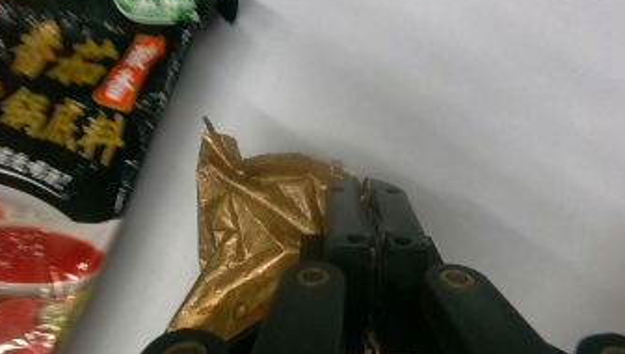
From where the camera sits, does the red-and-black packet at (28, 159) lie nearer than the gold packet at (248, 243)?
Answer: No.
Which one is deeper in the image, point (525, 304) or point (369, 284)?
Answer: Point (525, 304).
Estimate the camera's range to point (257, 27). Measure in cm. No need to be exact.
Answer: Around 17 centimeters.
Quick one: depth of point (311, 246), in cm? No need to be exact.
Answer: Around 9 centimeters.
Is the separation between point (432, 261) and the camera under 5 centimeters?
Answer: No.
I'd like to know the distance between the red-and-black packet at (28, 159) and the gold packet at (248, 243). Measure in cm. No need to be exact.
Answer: Around 10 centimeters.
